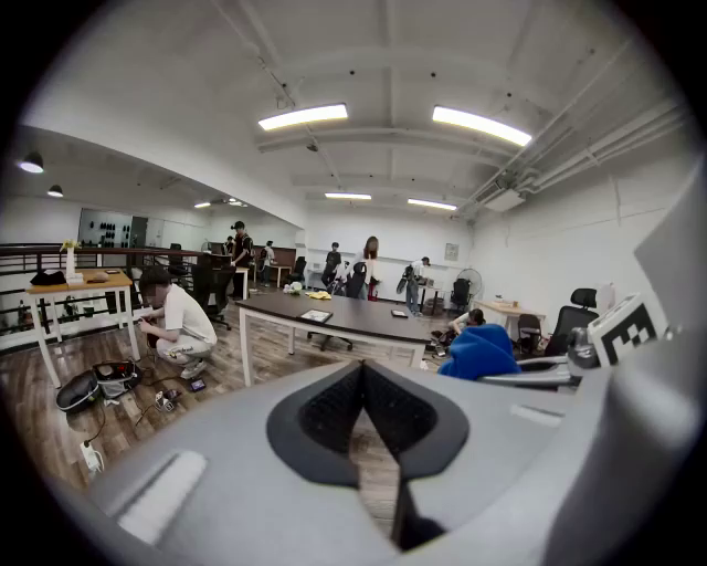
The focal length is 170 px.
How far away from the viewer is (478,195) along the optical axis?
3.078m

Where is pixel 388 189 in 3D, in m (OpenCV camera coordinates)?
(0.833, -2.451, 4.134)

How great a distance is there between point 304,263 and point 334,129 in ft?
13.080

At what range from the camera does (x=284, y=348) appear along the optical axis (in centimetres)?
180.6

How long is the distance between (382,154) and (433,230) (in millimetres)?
2903

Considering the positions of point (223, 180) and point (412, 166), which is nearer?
point (223, 180)

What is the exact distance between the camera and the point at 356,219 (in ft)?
17.242

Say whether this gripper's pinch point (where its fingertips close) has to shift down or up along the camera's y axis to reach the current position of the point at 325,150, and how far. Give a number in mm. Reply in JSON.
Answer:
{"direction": "up", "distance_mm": 2799}

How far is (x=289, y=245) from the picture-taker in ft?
18.157

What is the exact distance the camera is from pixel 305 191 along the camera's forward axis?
195.54 inches

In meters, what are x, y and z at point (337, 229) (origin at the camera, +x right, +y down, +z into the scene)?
(-0.661, -1.696, 5.382)

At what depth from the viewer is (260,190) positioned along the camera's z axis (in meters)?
3.271

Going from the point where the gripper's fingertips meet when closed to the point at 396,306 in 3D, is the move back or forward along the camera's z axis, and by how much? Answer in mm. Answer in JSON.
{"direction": "forward", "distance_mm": 1395}

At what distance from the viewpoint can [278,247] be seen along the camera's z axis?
560.6 cm

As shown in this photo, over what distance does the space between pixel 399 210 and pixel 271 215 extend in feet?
12.552

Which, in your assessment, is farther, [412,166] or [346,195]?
[346,195]

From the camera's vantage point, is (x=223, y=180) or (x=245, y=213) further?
(x=245, y=213)

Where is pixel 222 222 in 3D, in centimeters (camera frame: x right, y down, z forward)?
(-539.4, -230.6, 540.3)

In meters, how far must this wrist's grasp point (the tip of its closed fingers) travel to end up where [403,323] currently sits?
1.014

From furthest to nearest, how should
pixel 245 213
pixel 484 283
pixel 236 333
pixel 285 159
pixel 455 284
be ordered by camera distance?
pixel 245 213
pixel 455 284
pixel 484 283
pixel 285 159
pixel 236 333

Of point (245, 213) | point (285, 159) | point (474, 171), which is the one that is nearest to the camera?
point (474, 171)

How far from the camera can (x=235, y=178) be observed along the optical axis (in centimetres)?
254.3

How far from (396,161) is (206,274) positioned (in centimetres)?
399.5

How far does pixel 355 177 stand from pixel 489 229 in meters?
3.949

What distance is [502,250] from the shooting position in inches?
126.44

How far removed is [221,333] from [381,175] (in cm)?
465.1

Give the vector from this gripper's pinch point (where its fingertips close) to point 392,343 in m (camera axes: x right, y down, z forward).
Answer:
(0.183, 0.287, 0.746)
